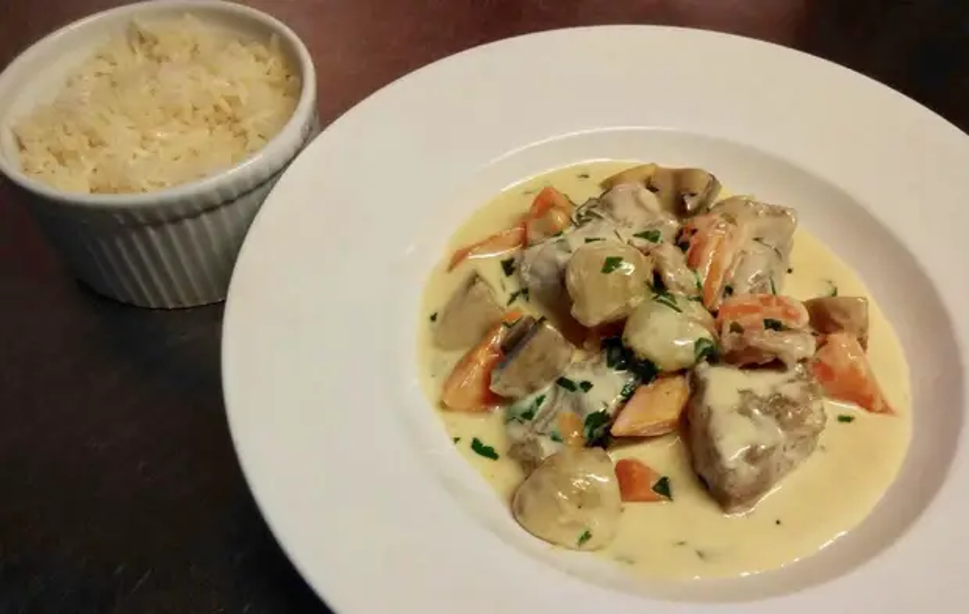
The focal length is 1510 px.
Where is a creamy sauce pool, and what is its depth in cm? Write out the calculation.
Position in the image: (691, 508)
Opposite edges: (424, 297), (874, 503)
Span in pixels = √((874 − 424)² + (503 − 297)²) = 495 px
Physical span ≈ 13.0 cm
Distance = focal length × physical span / span in pixels = 1510 × 13.0 / 495 = 39.7 cm
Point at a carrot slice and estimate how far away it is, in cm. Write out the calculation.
Position in the image: (763, 311)
Opposite edges: (719, 310), (807, 311)
Span in pixels = √((807 − 719)² + (311 − 310)²) = 88 px
Physical span ≈ 2.4 cm
Distance = focal length × physical span / span in pixels = 1510 × 2.4 / 88 = 41.2 cm
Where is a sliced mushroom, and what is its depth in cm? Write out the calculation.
Position in the image: (672, 186)
Opposite edges: (602, 182), (718, 194)
Span in pixels = √((718 − 602)² + (194 − 182)²) = 117 px
Physical span ≈ 3.4 cm
Distance = focal length × physical span / span in pixels = 1510 × 3.4 / 117 = 43.9 cm
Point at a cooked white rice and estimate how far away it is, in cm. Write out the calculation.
Position in the image: (158, 110)
Opposite edges: (21, 153), (289, 69)
Span in pixels = √((289 − 21)² + (153 − 69)²) = 281 px
Physical span ≈ 8.3 cm
Distance = focal length × physical span / span in pixels = 1510 × 8.3 / 281 = 44.6 cm
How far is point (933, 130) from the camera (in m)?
0.447
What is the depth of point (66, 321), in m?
0.456
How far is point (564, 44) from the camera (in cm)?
48.0
